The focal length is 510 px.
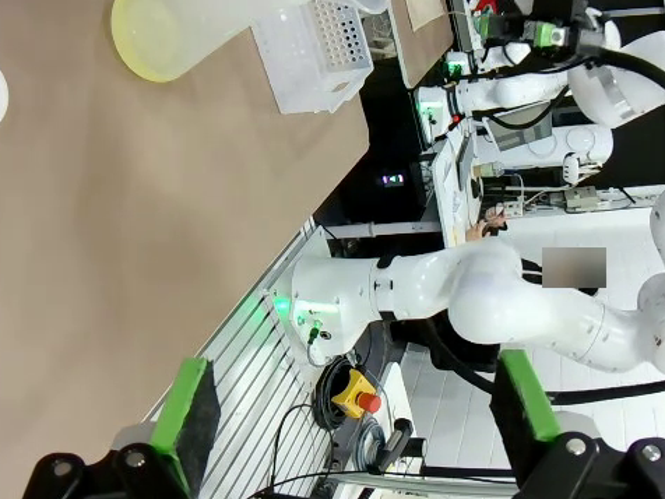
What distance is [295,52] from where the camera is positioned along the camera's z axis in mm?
581

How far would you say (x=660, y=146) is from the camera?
13.913ft

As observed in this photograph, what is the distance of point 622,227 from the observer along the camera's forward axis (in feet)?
13.52

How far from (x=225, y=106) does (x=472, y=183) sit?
2248 mm

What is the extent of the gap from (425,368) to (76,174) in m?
3.17

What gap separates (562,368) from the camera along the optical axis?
2.89 meters

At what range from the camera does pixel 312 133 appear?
2.374ft

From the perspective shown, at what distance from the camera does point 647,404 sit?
2.44 metres

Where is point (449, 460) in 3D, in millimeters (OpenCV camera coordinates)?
(631, 1171, 2580)

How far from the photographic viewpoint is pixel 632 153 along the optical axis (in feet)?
14.46

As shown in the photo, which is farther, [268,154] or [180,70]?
[268,154]

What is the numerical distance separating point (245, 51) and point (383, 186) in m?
2.33

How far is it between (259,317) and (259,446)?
0.21m

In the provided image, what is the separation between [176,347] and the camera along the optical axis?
44.6 centimetres

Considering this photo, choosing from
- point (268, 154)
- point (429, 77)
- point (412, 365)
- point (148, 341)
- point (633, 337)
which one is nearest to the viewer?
point (148, 341)

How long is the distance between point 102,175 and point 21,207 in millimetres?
83

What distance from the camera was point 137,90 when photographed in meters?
0.41

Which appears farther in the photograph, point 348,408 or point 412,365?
point 412,365

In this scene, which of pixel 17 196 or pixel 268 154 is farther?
pixel 268 154

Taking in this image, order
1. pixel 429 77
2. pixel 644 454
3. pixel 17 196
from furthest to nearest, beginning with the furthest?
1. pixel 429 77
2. pixel 17 196
3. pixel 644 454

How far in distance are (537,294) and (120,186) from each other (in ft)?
1.98

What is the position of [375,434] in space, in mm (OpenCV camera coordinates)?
(89, 398, 1040)

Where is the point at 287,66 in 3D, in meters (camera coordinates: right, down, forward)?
(-0.058, -0.226, 0.598)
